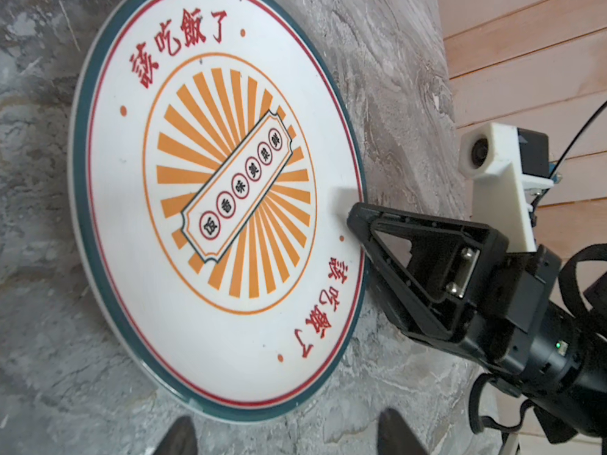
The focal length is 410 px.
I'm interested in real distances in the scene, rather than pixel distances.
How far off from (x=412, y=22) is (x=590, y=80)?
0.231 meters

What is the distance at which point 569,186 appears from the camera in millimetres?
499

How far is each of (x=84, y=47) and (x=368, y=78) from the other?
0.226m

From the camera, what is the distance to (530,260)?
0.748ft

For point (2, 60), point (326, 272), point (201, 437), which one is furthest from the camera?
point (326, 272)

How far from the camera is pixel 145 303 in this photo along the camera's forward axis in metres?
0.141

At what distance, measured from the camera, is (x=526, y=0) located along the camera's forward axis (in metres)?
0.495

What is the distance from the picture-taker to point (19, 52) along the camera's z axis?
118 millimetres

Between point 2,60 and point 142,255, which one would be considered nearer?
point 2,60

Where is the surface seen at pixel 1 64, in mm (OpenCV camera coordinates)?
(-89, -45, 115)

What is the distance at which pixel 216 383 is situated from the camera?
0.505 feet

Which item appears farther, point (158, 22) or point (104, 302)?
point (158, 22)

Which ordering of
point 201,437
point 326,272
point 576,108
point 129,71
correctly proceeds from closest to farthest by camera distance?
point 129,71 → point 201,437 → point 326,272 → point 576,108

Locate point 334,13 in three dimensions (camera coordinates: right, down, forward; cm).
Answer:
(2.1, -14.2, 28.1)

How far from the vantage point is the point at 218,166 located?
7.04 inches

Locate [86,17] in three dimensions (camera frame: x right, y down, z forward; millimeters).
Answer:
(-77, -69, 137)

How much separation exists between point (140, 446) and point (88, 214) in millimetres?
77

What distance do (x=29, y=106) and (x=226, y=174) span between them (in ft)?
0.264

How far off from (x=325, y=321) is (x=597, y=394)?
0.156 m

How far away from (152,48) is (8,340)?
0.100 metres

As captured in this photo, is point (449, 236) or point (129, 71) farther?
point (449, 236)

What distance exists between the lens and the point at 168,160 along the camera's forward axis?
156 mm

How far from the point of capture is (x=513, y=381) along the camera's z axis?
241 millimetres
